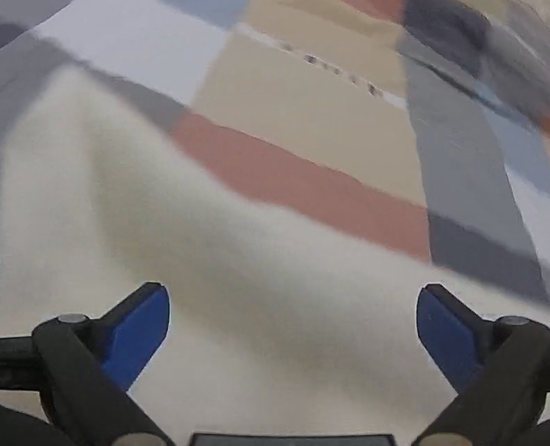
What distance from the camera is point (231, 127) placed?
1.489 feet

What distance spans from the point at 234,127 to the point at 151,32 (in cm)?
15.1

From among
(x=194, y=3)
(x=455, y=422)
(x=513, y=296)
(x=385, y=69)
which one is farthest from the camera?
(x=385, y=69)

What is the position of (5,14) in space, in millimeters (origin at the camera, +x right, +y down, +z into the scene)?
(-254, -188, 412)

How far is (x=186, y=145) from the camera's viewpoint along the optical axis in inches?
16.14

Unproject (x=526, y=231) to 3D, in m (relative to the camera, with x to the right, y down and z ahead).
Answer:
(0.301, 0.015, 0.577)

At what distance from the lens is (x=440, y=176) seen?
0.557 meters

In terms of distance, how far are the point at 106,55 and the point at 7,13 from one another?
4.34 inches

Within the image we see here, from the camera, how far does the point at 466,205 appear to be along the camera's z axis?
0.544m

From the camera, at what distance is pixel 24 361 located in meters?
0.092

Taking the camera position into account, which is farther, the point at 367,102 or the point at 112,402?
the point at 367,102

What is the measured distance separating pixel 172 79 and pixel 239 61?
10.7 cm

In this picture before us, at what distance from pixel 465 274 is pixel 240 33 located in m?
0.375

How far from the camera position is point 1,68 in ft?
1.200

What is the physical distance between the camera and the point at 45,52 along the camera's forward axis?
15.93 inches

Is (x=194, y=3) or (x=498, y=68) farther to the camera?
(x=498, y=68)

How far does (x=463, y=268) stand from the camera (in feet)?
1.504

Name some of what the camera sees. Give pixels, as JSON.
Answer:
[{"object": "fleece garment", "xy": [184, 237]}]
